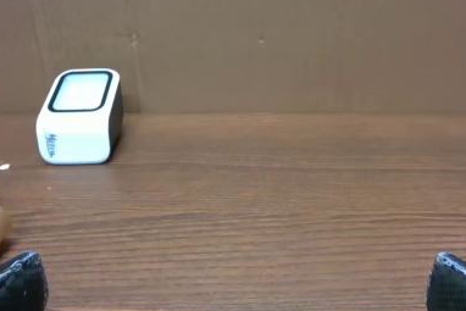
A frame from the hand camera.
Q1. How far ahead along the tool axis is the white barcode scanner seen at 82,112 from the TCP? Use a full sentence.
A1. Depth-wise, along the approach, the white barcode scanner seen at 82,112 lies in front of the fingers by 0.385 metres.

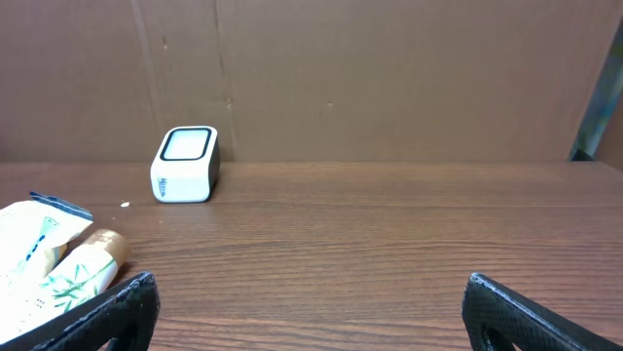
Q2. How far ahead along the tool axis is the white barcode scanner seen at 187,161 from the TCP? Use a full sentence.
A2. Depth-wise, along the approach, the white barcode scanner seen at 187,161 lies in front of the fingers by 0.383 metres.

